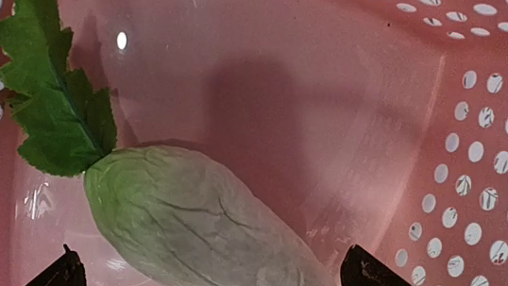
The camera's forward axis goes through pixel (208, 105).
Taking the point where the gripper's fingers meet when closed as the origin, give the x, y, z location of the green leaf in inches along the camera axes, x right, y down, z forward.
[-1.9, -2.1, 0.0]
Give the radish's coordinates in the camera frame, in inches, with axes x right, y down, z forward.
[0.0, 1.6, 3.7]
